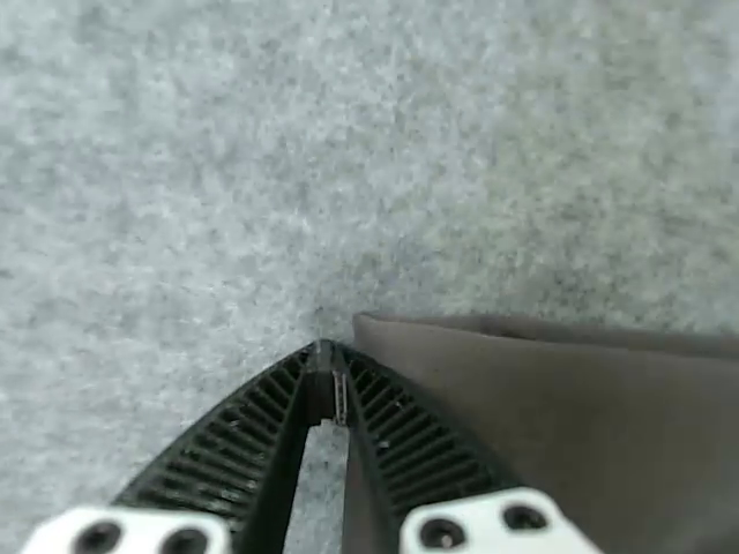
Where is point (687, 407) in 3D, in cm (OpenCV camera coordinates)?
(7.7, 3.2, 12.2)

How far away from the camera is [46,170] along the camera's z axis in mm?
108

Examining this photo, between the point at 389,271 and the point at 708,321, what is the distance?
7.9cm

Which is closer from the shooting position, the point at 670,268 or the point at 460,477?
the point at 460,477

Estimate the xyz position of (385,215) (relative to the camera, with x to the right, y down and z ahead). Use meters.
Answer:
(0.006, -0.013, 0.116)

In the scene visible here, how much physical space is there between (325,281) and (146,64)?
0.057 meters

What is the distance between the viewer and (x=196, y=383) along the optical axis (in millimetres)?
122

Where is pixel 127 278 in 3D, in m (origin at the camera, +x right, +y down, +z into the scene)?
(-0.050, 0.001, 0.115)

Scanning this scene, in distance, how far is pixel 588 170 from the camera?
116 millimetres

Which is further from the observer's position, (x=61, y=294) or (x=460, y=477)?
(x=61, y=294)

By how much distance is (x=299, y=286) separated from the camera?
118 millimetres

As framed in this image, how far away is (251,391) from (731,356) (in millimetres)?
115

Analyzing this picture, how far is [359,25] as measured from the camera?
10.6cm

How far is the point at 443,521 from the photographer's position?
73 mm

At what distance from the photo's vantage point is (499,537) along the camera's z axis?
0.070m

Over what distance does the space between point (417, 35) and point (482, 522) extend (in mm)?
90

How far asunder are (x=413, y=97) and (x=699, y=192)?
0.225 feet

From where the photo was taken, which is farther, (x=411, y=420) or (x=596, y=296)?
(x=596, y=296)

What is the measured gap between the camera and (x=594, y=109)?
11.3cm

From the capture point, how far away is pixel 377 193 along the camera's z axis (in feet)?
0.375

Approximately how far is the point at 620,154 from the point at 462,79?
0.039 metres
